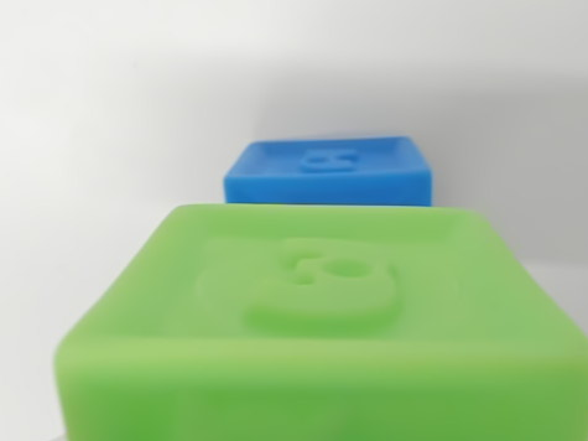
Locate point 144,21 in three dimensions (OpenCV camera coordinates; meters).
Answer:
(-0.047, -0.062, 0.202)

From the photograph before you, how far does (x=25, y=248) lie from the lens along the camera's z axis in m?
0.23

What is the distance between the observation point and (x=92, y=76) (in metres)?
0.21

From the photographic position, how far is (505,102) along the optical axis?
20.0cm

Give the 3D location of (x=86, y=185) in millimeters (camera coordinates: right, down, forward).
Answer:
(-70, -12, 218)

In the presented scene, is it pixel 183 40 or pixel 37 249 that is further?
pixel 37 249

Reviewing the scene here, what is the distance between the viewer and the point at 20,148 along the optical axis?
0.709ft

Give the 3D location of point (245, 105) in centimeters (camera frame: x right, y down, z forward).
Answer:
(-1.6, -3.7, 20.7)

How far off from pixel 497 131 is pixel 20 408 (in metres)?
0.20

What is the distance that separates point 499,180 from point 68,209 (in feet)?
0.48

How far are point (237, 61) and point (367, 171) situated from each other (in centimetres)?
6.7

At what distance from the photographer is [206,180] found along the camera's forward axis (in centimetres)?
21.4

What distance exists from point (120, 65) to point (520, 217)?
0.462ft

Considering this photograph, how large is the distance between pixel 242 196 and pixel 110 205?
0.07 metres

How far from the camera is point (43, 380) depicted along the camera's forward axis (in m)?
0.24

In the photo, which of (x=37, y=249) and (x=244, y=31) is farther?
(x=37, y=249)

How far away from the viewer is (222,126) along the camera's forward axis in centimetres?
20.9

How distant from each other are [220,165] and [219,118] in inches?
0.61

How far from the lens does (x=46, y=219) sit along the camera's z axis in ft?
0.73

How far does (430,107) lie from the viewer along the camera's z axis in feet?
0.66

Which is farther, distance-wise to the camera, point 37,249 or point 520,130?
point 37,249
